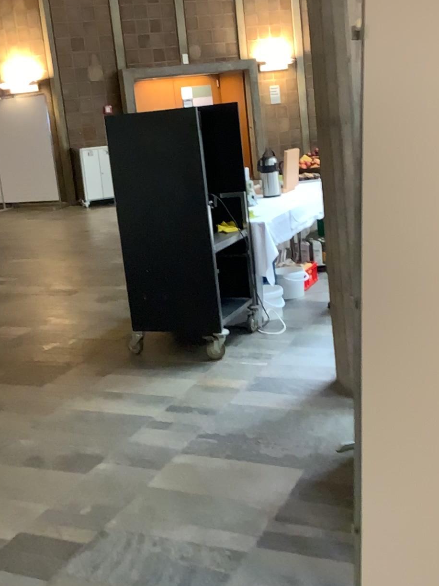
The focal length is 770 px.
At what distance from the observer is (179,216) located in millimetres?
4490

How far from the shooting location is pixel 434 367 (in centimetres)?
153

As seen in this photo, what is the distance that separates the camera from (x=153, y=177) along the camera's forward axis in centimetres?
449

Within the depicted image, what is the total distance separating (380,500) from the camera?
1816mm

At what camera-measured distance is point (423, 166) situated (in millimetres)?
1439

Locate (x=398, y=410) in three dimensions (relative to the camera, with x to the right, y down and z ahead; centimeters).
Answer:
(39, 25, 168)

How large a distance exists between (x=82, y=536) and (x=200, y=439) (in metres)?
0.84

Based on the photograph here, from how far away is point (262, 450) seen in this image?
343cm

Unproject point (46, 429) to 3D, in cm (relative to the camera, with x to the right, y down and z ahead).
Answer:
(-87, 68, 389)

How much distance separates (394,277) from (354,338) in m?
2.21

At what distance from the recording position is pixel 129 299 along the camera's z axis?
16.0 ft

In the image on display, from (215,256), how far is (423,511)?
3302mm

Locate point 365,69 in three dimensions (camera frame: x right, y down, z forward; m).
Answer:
(0.30, -0.46, 1.54)

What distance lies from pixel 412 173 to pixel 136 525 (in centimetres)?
195

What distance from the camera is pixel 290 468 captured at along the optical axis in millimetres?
3253

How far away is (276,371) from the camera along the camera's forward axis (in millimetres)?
4391
